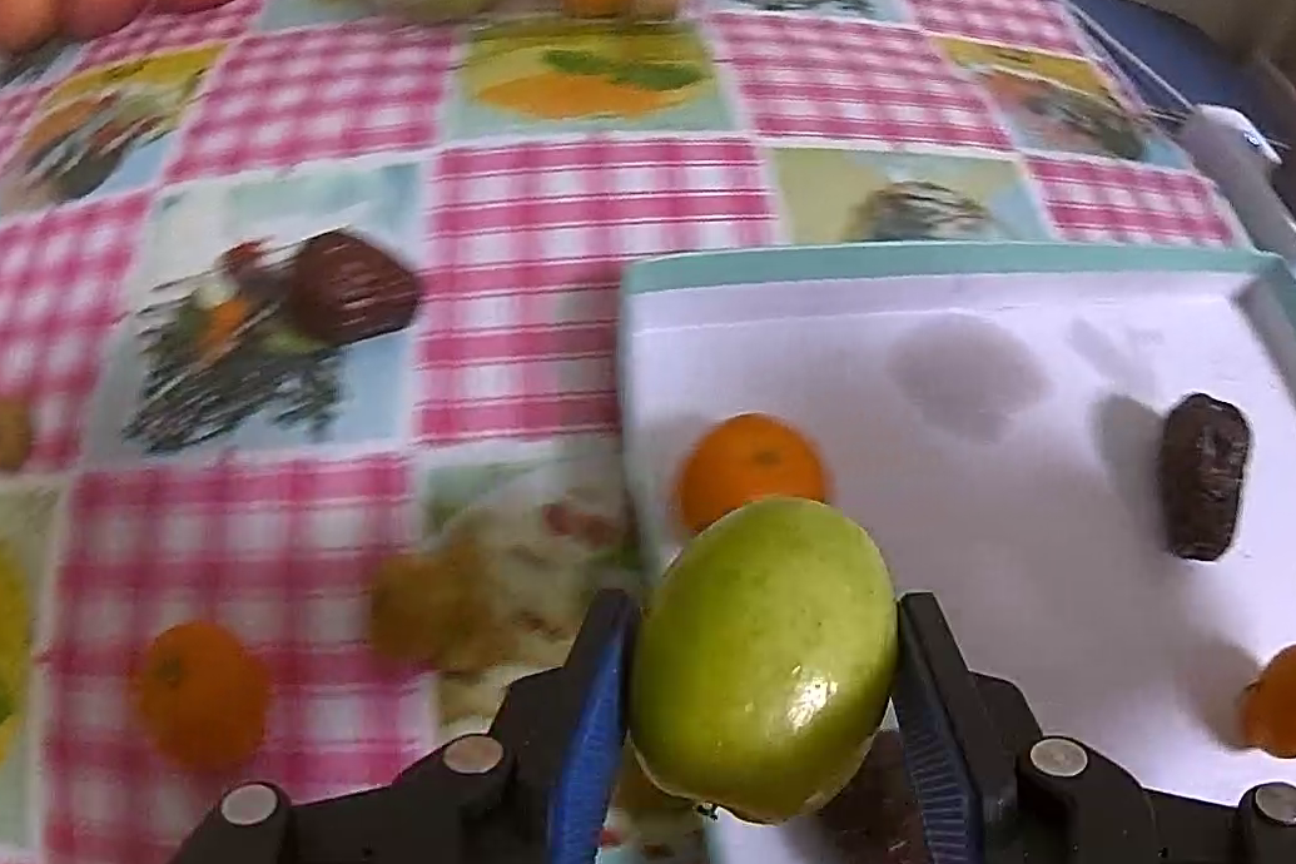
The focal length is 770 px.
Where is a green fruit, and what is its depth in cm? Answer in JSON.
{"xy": [766, 641], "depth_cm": 9.3}
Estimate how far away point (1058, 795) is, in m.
0.067
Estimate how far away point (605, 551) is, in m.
0.196
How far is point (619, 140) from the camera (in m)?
0.270
